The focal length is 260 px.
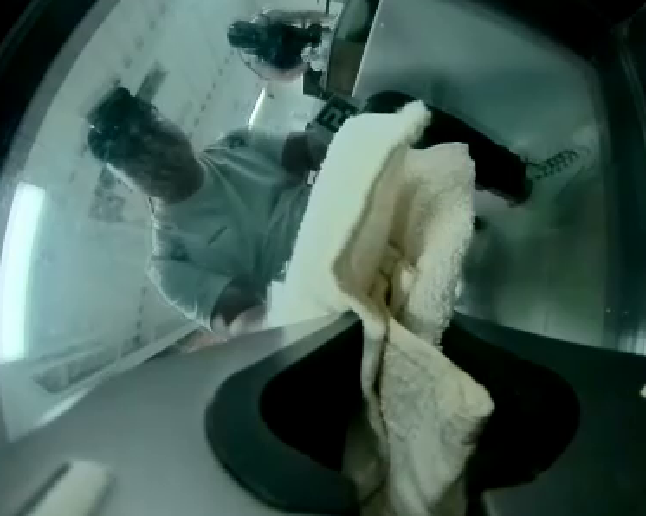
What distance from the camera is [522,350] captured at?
6.4 cm

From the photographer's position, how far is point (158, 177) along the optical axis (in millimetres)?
575

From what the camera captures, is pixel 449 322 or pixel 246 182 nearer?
pixel 449 322

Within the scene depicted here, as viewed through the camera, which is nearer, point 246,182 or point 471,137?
point 471,137

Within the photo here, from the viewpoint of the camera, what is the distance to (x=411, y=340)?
98mm

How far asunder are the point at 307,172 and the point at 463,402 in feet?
2.152

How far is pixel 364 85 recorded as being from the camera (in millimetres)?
562

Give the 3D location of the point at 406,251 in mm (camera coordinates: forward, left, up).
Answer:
(107, -34, 2)

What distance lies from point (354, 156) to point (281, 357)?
0.082 metres

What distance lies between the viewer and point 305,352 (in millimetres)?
84

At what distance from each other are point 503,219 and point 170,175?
0.944 m

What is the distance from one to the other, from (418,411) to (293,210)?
57.5 centimetres

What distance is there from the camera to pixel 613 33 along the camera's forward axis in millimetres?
148

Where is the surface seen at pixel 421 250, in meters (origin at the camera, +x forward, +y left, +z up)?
(0.102, -0.040, 0.002)

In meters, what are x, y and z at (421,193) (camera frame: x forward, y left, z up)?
(0.100, -0.040, 0.026)

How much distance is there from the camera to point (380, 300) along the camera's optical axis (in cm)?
11.1

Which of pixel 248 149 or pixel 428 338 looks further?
pixel 248 149

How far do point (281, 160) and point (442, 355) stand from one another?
2.229 feet

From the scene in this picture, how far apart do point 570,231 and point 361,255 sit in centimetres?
62.1

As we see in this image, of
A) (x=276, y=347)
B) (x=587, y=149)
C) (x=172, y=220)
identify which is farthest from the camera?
(x=172, y=220)

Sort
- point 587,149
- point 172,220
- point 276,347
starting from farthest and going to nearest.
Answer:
point 172,220, point 587,149, point 276,347

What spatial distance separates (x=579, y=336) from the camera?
0.393m

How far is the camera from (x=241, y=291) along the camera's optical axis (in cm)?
59.6
